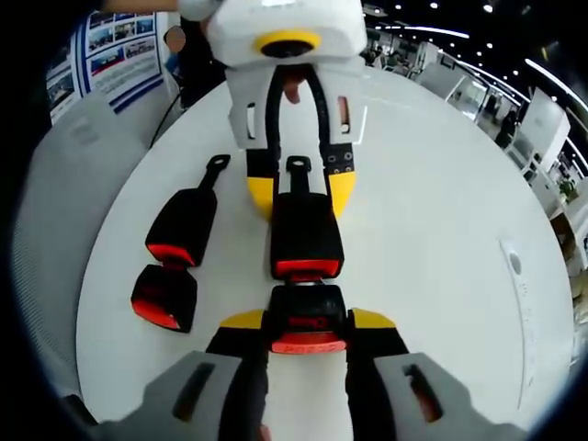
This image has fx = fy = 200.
Estimate, in the real 3D scene, the distance from the spot at pixel (452, 180) to the spot at pixel (231, 358). Answer in metres. Digits only.
=> 0.354
Which one is less deep in the scene, the spot at pixel (231, 358) or the spot at pixel (413, 215)?
=> spot at pixel (231, 358)
Please determine how far apart the spot at pixel (249, 95) and the spot at pixel (243, 63) are. Answer in metres. Digits only.
=> 0.024
